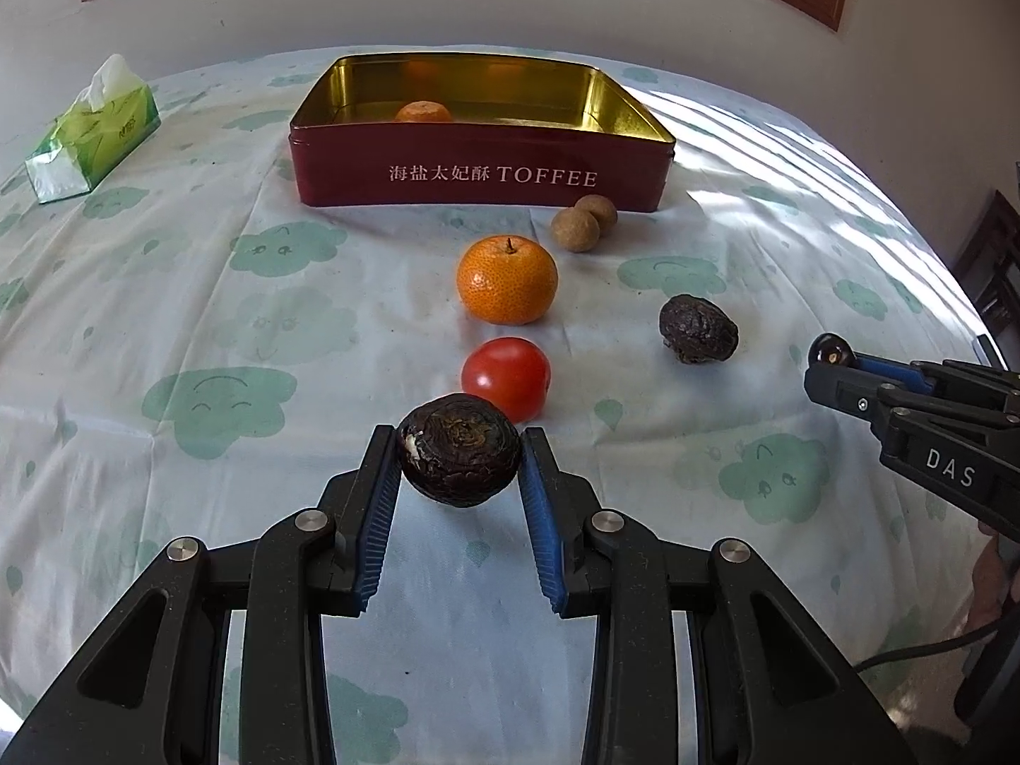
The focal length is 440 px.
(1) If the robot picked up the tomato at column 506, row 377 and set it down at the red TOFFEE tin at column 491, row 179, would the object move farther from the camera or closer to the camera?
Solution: farther
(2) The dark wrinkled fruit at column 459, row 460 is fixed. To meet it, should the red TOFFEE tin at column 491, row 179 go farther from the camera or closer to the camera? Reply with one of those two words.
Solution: closer
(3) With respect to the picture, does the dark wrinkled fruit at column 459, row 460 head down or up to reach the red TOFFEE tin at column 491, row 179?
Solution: up
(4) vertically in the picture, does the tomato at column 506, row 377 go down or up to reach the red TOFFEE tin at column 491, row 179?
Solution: up
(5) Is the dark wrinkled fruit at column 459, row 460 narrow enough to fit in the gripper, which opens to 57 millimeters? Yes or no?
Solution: yes
